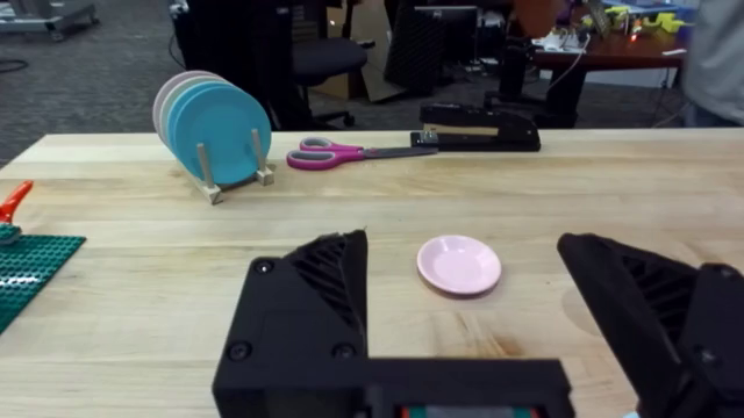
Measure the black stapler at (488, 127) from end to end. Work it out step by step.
Actual size: about 15.9 cm
Opposite edges: (424, 126), (536, 129)
Size in the image = sqrt((536 - 424)^2 + (129 - 126)^2) = 112 px
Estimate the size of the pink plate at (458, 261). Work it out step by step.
Actual size: about 7.9 cm
Opposite edges: (417, 265), (500, 265)
Size in the image = 500 - 417 = 83 px
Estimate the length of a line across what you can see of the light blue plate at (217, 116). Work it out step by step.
Actual size: about 11.5 cm
Opposite edges: (170, 134), (270, 134)
Size in the image = 270 - 170 = 100 px
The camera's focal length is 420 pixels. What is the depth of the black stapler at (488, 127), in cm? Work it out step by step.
Depth = focal length * actual size / size in the image = 420 * 15.9 / 112 = 59.6 cm
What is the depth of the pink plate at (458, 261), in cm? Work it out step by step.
Depth = focal length * actual size / size in the image = 420 * 7.9 / 83 = 40.0 cm
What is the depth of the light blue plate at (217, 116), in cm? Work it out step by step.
Depth = focal length * actual size / size in the image = 420 * 11.5 / 100 = 48.3 cm
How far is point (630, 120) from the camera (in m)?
2.68
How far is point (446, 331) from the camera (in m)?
0.35
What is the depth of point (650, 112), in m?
2.78
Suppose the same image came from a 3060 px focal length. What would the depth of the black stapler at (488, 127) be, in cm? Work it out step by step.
Depth = focal length * actual size / size in the image = 3060 * 15.9 / 112 = 434.4 cm
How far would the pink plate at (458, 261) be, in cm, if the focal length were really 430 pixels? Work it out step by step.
Depth = focal length * actual size / size in the image = 430 * 7.9 / 83 = 40.9 cm
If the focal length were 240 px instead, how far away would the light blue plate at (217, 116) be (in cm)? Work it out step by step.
Depth = focal length * actual size / size in the image = 240 * 11.5 / 100 = 27.6 cm
